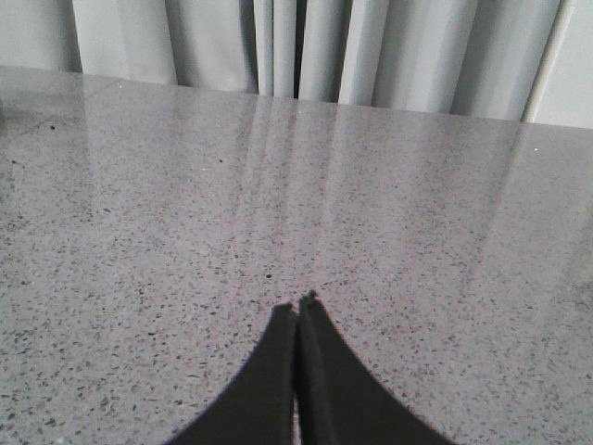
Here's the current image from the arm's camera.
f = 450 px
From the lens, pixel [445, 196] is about 38.5 cm away.
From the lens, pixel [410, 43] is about 63.4 cm away.
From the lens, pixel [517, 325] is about 24.3 cm away.
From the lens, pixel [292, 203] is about 34.5 cm away.
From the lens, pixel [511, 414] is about 19.1 cm away.
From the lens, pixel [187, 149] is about 42.5 cm away.
